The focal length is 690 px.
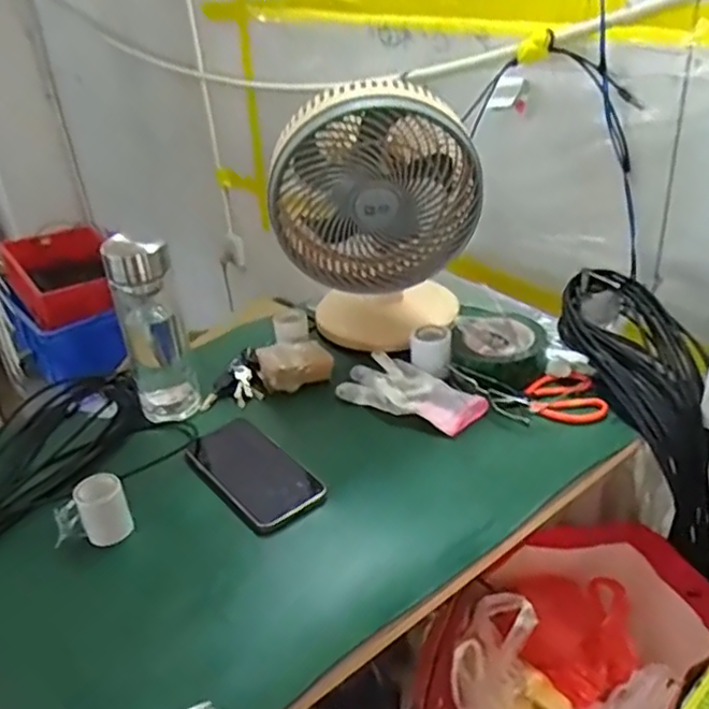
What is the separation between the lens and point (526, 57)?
3.151 feet

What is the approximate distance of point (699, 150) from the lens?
87.5cm

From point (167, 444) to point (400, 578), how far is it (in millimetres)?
302

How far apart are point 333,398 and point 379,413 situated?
0.193 ft

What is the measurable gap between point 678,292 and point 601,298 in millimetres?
191

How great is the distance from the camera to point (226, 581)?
0.579 metres

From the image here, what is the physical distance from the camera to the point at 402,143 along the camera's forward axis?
28.13 inches

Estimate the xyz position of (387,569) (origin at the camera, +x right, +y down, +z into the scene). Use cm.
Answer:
(2.7, 17.8, 56.9)

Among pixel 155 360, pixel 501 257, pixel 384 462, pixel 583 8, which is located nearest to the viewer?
pixel 384 462

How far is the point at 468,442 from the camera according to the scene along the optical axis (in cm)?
70.1

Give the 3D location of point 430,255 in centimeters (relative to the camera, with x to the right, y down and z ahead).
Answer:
(8.9, -11.7, 81.1)

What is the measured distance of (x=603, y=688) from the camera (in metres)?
0.707

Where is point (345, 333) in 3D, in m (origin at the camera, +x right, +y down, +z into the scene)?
(-0.012, -0.028, 0.918)

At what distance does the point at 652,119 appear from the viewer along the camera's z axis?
88.0cm

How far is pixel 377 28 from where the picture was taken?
3.876 feet

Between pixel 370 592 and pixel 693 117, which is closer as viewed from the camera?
pixel 370 592

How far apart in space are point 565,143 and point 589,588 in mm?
634

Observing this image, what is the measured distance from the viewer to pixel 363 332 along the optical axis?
920mm

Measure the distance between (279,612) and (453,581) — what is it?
0.142 meters

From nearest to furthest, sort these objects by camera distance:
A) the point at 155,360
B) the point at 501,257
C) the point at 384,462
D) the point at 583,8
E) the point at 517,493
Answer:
the point at 517,493 < the point at 384,462 < the point at 155,360 < the point at 583,8 < the point at 501,257

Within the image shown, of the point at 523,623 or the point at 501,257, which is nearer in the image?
the point at 523,623

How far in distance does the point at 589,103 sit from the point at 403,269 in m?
0.410

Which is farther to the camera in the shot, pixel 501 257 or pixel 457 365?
pixel 501 257
